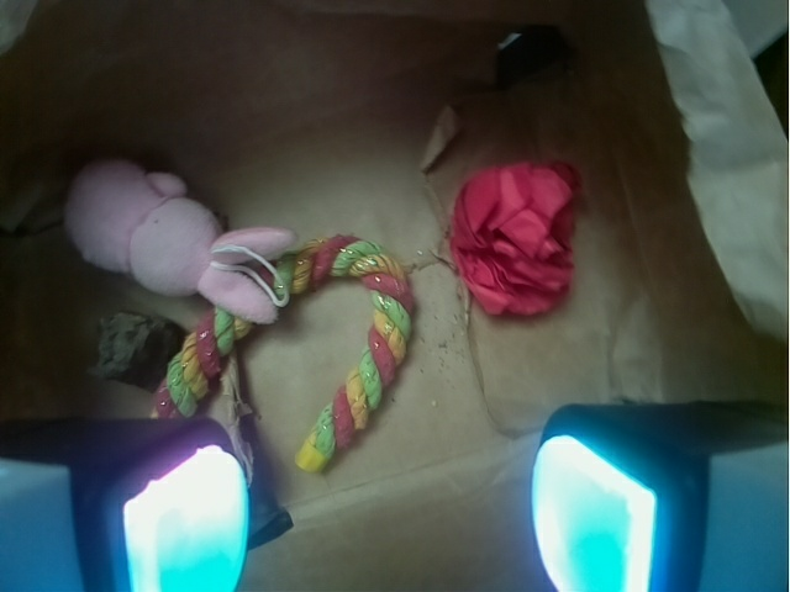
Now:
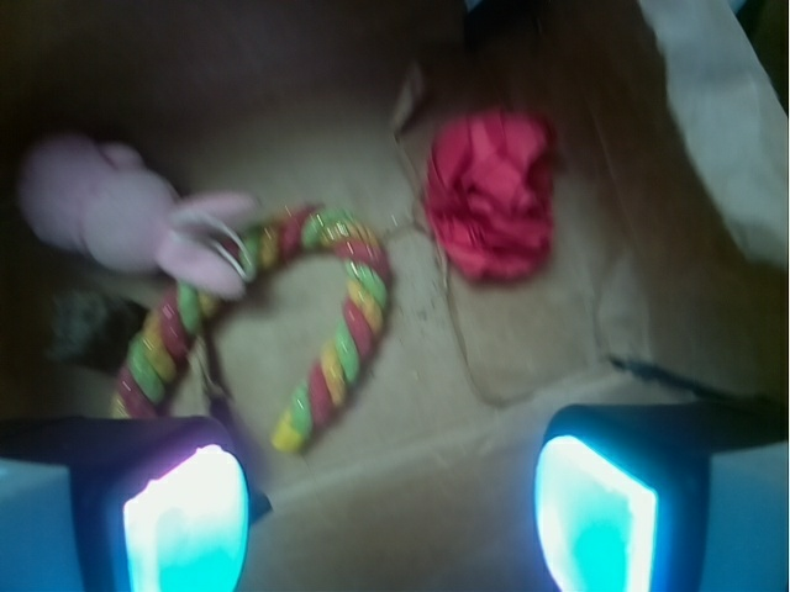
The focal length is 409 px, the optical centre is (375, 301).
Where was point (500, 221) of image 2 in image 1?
[523, 264]
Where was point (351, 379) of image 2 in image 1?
[373, 404]
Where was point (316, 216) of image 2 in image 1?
[347, 248]
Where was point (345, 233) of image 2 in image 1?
[374, 267]
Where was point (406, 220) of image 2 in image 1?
[432, 253]
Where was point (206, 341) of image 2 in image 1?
[238, 361]
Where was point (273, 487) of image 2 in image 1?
[294, 504]
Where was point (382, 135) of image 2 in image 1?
[411, 169]
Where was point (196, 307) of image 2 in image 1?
[230, 330]
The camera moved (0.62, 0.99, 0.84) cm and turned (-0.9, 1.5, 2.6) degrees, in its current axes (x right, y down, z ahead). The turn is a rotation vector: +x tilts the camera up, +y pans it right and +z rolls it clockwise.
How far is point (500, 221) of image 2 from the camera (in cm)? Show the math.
Same point in image 1: (523, 264)
Lens distortion: small
With the camera's turn undone = (523, 264) rotated by (0.9, -1.5, -2.6) degrees = (509, 251)
Disparity in y = 251 − 221 = 30 px
Pixels from centre = 251 − 301 = -50 px
Depth = (focal length × move down − pixels from centre × move ahead) ÷ disparity = (409 × 0.99 − (-50) × 0.84) ÷ 30 = (404.91 − (-42)) ÷ 30 = 446.91 ÷ 30 = 14.9 cm
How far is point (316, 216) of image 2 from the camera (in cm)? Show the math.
Same point in image 1: (347, 248)
Lens distortion: small
With the camera's turn undone = (347, 248) rotated by (0.9, -1.5, -2.6) degrees = (334, 243)
Disparity in y = 243 − 216 = 27 px
Pixels from centre = 243 − 301 = -58 px
Depth = (focal length × move down − pixels from centre × move ahead) ÷ disparity = (409 × 0.99 − (-58) × 0.84) ÷ 27 = (404.91 − (-48.72)) ÷ 27 = 453.63 ÷ 27 = 16.8 cm
